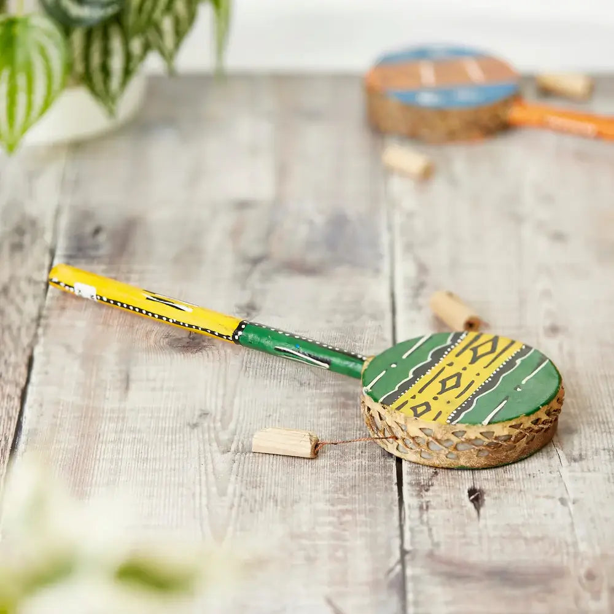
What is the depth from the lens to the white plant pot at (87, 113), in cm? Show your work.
Edge pixels: (22, 145), (145, 77)
True size across the view ≈ 7.5 cm
Apparent size = √((145 − 22)² + (145 − 77)²) = 141 px
Focal length ≈ 2190 px
Distance from the camera = focal length × true size ÷ apparent size = 2190 × 7.5 ÷ 141 = 116.5 cm
